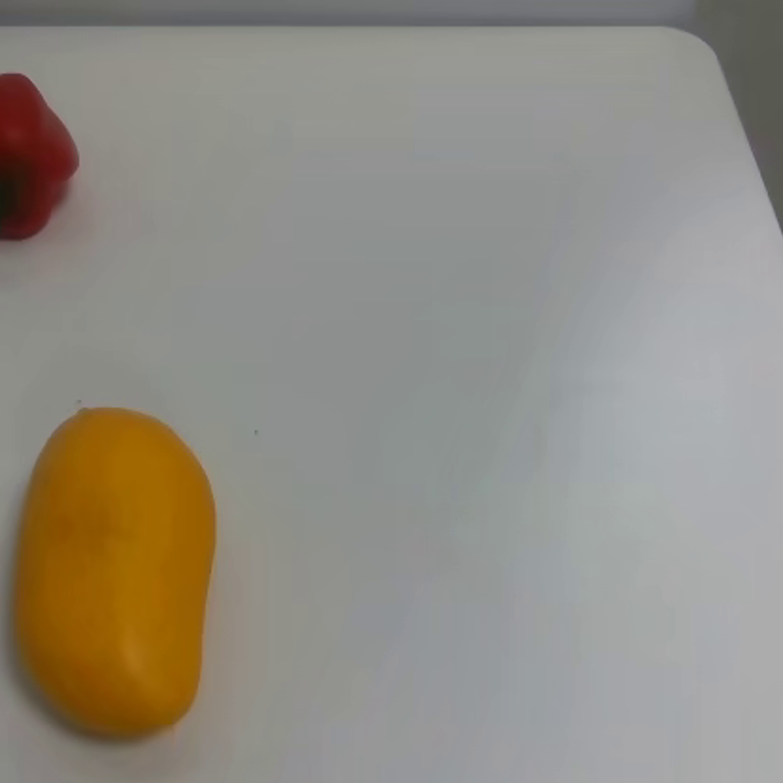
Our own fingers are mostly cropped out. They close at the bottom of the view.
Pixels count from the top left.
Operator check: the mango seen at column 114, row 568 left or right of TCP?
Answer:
Left.
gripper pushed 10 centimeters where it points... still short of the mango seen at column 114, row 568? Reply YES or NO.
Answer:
YES.
